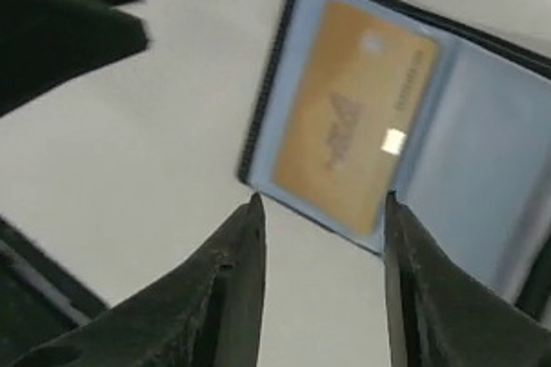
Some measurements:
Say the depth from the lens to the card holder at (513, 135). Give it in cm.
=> 26.5 centimetres.
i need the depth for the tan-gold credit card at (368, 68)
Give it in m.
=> Roughly 0.287 metres.
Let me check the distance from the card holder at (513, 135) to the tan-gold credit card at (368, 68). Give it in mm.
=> Roughly 64 millimetres.
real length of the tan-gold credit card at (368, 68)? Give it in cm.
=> I'd guess 8.4 centimetres.
